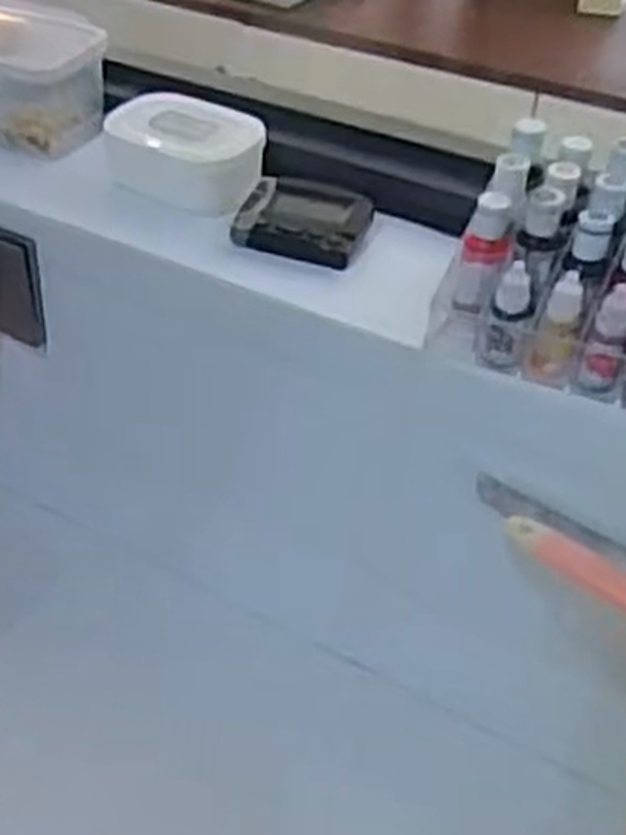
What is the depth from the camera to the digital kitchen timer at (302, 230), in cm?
72.0
